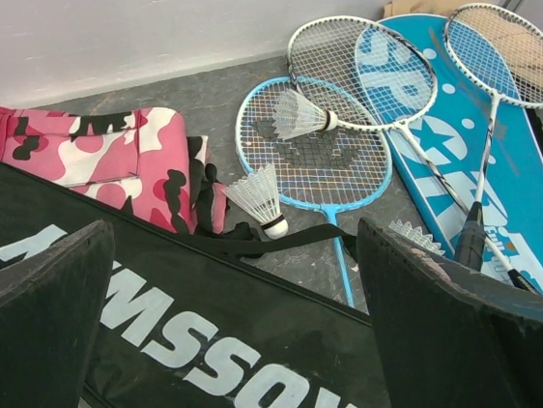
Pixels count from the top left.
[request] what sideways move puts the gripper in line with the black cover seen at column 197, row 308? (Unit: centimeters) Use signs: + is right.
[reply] -3.4
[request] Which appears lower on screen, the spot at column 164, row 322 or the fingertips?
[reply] the spot at column 164, row 322
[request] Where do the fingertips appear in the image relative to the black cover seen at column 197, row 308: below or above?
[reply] above
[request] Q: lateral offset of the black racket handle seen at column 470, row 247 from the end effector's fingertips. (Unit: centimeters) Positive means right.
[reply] +23.3
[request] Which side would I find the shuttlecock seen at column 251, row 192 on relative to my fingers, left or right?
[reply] right
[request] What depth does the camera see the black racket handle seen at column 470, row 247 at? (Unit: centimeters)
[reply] 41.4
